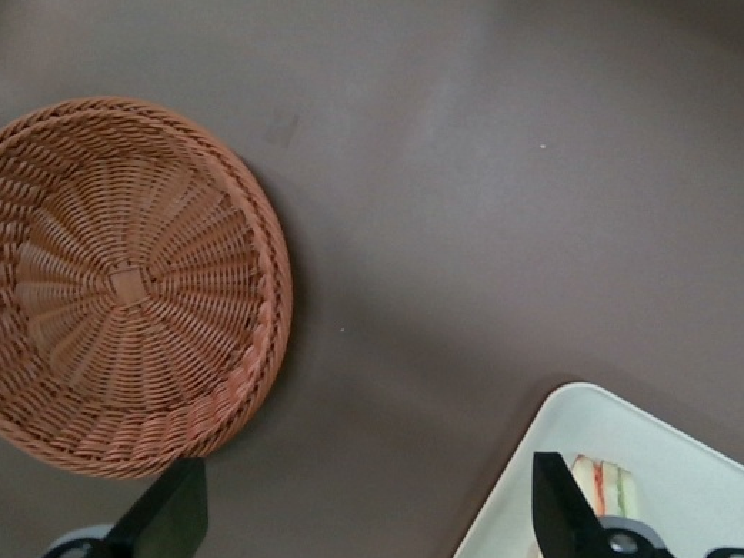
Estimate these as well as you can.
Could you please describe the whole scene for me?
A round, reddish-brown woven basket sits empty on a plain grey-brown surface at the left. At the lower right is a white tray holding what looks like a small sandwich, partly hidden by one of the gripper's dark fingers. The other finger is visible at the lower left.
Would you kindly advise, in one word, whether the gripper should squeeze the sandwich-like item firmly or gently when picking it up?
Gently
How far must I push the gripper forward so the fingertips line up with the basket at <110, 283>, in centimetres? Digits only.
30.4
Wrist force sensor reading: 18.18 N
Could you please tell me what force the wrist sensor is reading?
The wrist force sensor is reading 18.18 N.
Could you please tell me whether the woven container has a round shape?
Yes, the woven container is round.
